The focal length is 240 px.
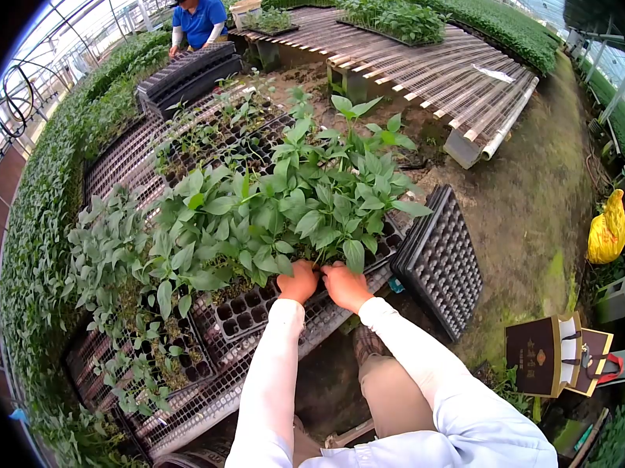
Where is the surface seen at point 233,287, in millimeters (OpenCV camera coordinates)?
(-208, 137, 595)

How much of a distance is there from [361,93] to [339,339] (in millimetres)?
1489

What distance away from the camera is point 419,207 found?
410 millimetres

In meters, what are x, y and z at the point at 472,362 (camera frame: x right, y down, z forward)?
(0.643, 0.532, 0.716)

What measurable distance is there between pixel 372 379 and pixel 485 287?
787 millimetres

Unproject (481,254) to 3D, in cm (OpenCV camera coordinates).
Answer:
(77.0, 9.2, 90.2)

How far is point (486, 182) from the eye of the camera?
1062 mm

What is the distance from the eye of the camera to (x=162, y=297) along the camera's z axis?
1.083 feet

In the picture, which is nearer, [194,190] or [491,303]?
[194,190]

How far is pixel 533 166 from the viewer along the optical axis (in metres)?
1.150

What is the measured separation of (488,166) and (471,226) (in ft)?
1.654

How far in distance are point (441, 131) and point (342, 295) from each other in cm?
156.9

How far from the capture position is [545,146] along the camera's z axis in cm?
124.2

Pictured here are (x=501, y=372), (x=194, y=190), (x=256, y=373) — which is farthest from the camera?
(x=501, y=372)

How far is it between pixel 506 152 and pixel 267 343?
1.775 metres

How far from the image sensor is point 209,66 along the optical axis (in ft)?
3.334

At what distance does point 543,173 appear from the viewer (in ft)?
3.680

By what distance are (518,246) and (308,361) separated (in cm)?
115.9

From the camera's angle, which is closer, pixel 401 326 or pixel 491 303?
pixel 401 326

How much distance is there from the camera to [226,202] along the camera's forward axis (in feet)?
1.425

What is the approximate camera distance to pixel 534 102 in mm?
1597

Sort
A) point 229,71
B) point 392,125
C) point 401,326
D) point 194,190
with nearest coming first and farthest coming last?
point 401,326 → point 194,190 → point 392,125 → point 229,71

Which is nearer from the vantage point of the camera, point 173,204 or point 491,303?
point 173,204
